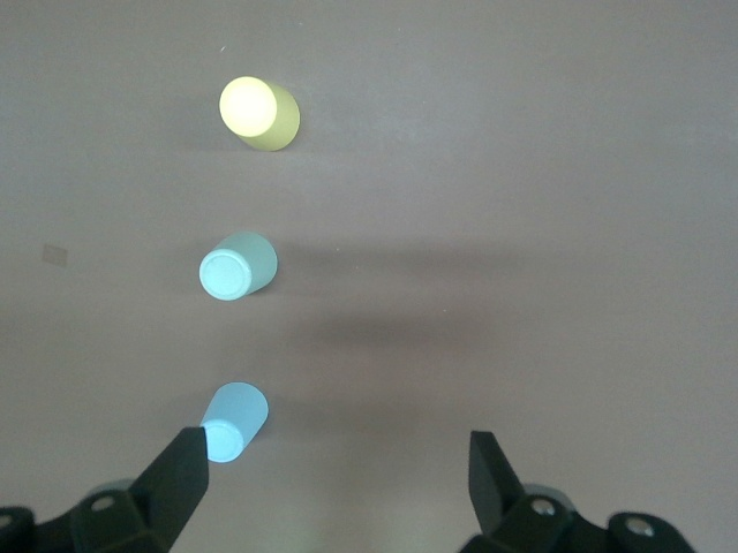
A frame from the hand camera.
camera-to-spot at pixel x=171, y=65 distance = 50.2 cm
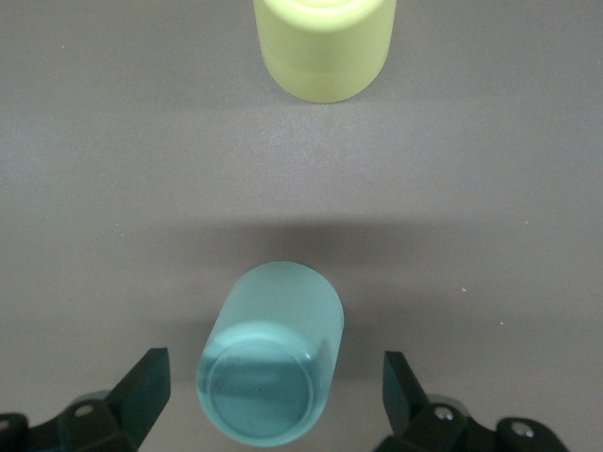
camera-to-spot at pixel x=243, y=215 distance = 22.6 cm
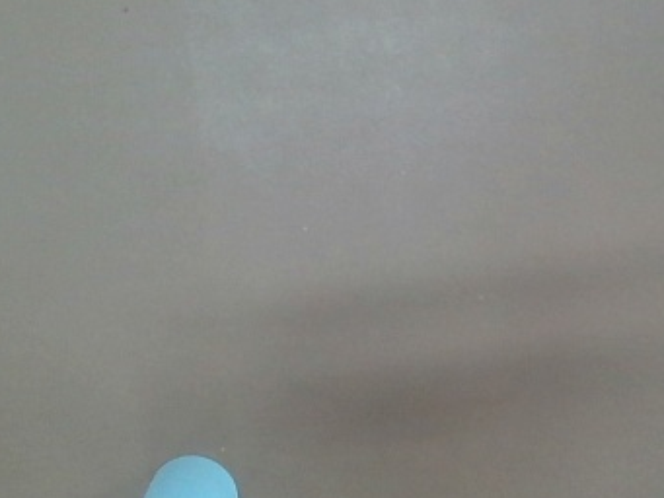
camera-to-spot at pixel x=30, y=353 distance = 65.6 cm
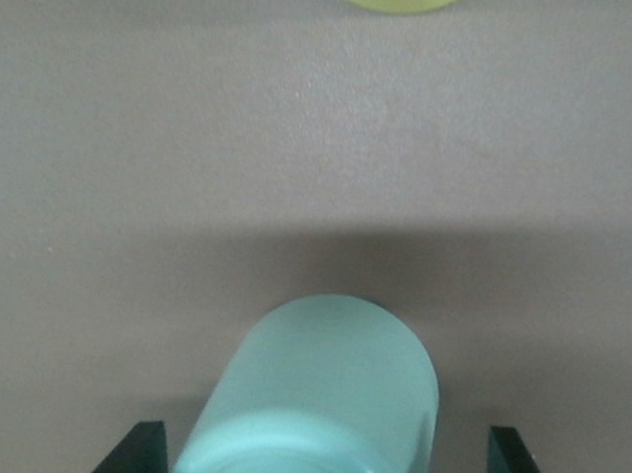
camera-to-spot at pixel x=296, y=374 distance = 13.4 cm
